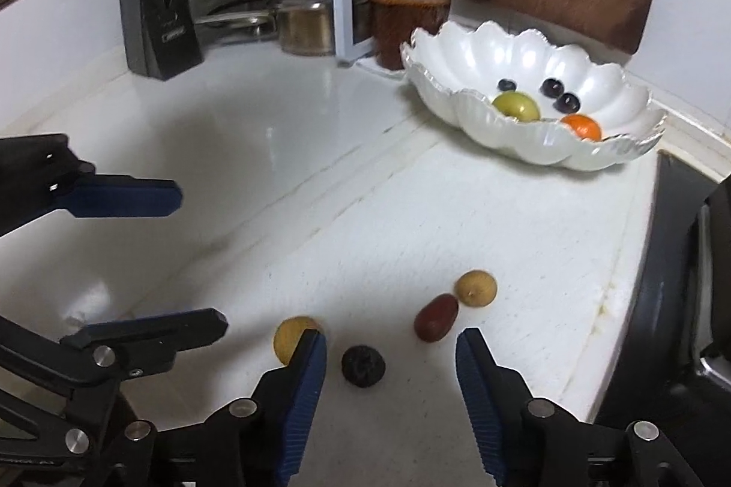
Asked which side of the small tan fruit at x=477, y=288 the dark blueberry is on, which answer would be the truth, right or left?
left
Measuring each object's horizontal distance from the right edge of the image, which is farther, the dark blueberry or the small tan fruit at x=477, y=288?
the dark blueberry
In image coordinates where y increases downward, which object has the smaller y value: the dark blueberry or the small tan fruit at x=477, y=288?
the small tan fruit
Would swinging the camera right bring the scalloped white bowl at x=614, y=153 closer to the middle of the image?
yes
